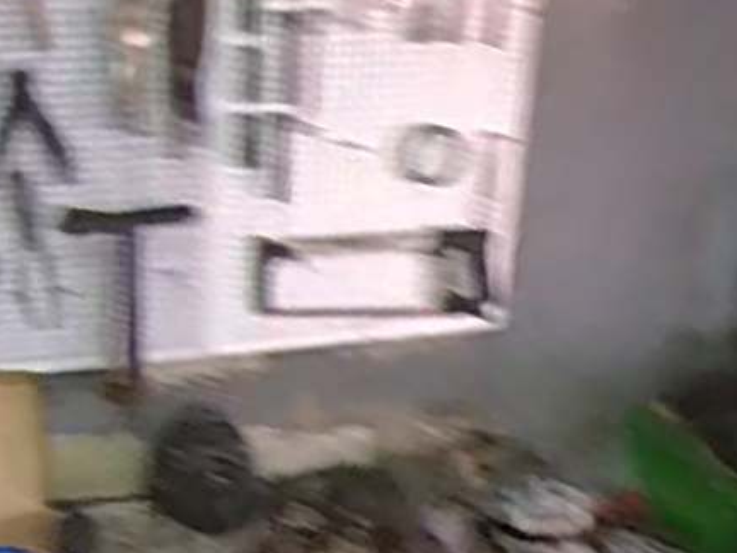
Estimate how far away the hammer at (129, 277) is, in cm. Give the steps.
Edge pixels: (188, 204), (125, 394)
Physical size across the view: about 30.2 cm
Apparent size = sqrt((188 - 125)^2 + (394 - 204)^2) = 200 px
Focal length: about 1170 px
Distance = focal length * physical size / apparent size = 1170 * 30.2 / 200 = 176.7 cm
